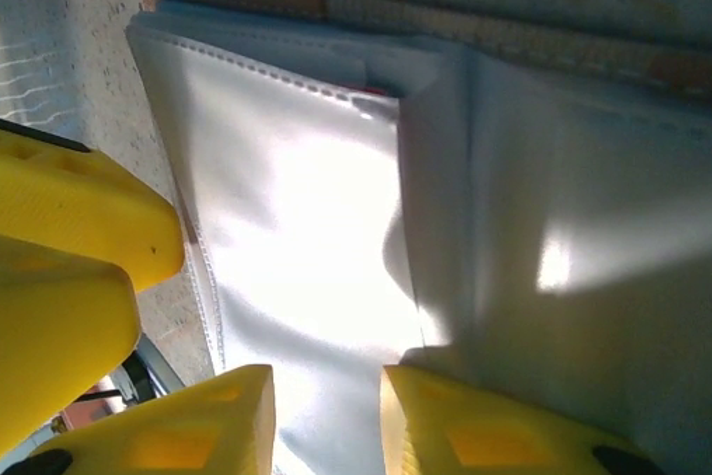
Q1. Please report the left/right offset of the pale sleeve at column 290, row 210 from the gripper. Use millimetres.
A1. left 7

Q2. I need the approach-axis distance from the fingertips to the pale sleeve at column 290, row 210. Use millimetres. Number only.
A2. 16

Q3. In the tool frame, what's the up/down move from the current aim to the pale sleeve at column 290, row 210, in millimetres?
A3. up 26

